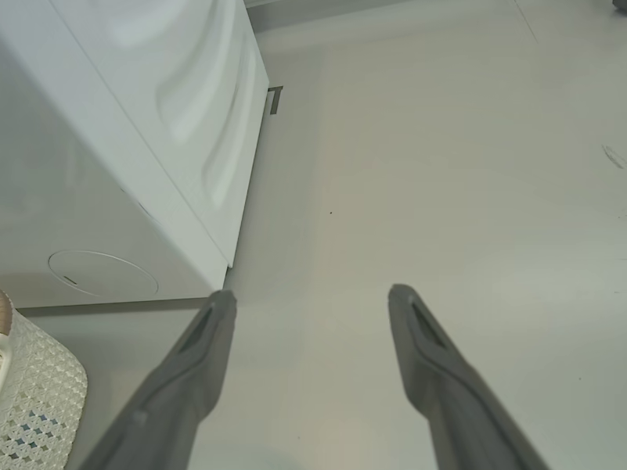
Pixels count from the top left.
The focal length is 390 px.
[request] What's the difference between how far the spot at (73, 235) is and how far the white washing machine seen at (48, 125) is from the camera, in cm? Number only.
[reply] 9.9
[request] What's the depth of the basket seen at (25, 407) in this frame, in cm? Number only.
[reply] 32.5
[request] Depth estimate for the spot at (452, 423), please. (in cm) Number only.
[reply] 7.1
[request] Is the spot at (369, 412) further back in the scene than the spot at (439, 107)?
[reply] nope
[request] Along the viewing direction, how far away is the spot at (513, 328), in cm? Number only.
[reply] 36.1
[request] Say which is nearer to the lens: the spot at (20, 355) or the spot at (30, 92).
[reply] spot at (30, 92)
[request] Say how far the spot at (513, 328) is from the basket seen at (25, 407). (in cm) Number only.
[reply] 44.4
